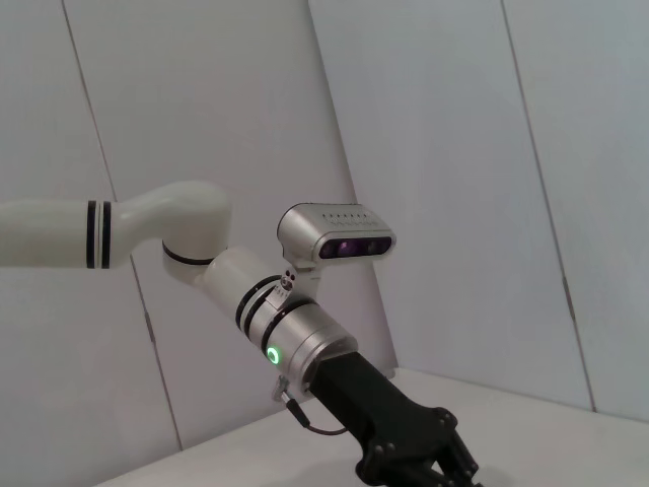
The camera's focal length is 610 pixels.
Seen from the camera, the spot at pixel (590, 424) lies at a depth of 26 inches.
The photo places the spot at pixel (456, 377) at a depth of 37 inches.
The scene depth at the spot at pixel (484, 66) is 28 inches.
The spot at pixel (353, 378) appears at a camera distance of 19 inches.
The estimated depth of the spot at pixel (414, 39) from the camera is 32 inches.
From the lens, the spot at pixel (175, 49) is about 36 inches away.
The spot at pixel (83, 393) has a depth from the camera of 34 inches.
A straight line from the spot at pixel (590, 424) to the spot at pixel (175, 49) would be 30 inches long.
